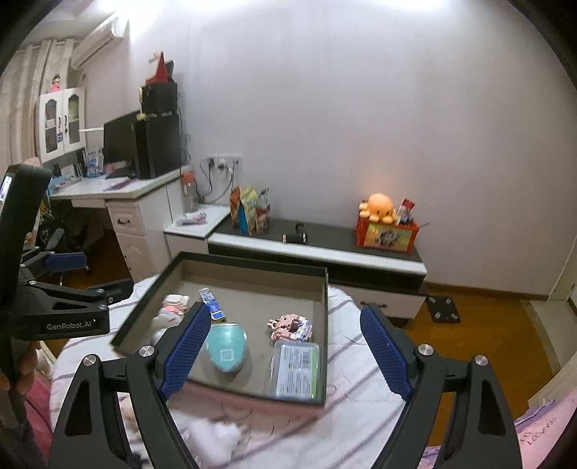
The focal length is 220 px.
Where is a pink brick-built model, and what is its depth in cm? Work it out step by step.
Pixel: (295, 328)
Edges: (269, 327), (312, 328)
Span in pixels = sqrt((312 - 269)^2 + (328 - 327)^2) = 43 px
Real span: about 6.2 cm
Distance from the camera = focal length * real span / span in pixels = 220 * 6.2 / 43 = 31.7 cm
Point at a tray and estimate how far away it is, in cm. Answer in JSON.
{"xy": [253, 292], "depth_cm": 39.2}
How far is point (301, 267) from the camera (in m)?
0.379
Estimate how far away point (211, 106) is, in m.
1.111
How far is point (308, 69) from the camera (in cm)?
90.9
